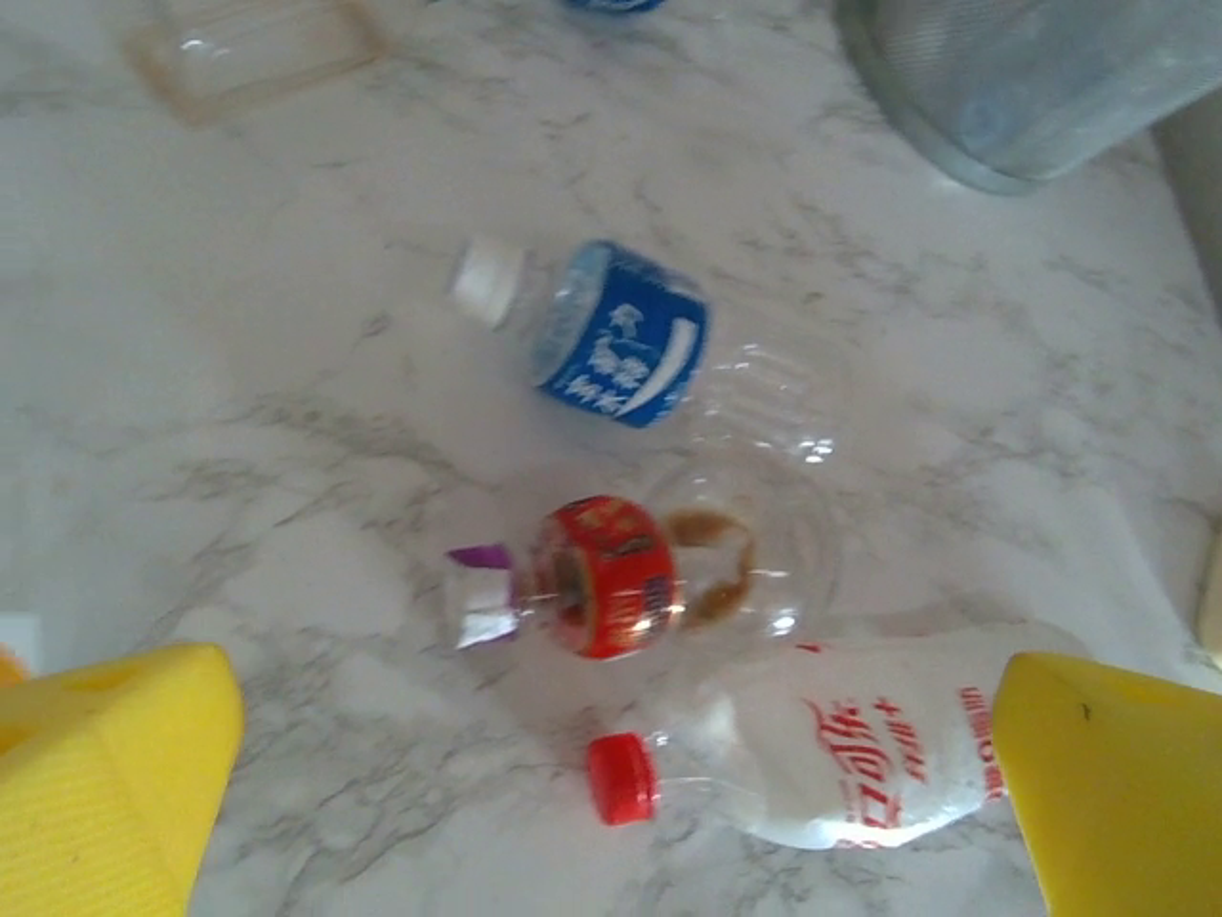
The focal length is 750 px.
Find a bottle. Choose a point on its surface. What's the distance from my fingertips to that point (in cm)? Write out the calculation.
Where the fingertips would meet: at (616, 688), depth ≈ 9.5 cm
Bottle: at (850, 744), depth ≈ 27.6 cm
Forward = object depth − fingertip depth = 27.6 − 9.5 = 18.1 cm
Right of the fingertips ≈ 8.9 cm
Down from the fingertips ≈ 7.7 cm
Total distance = √(forward² + right² + down²) = √(18.1² + 8.9² + 7.7²) = 21.6 cm
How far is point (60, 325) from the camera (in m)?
0.24
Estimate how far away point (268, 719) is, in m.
0.23
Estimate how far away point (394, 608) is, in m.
0.26
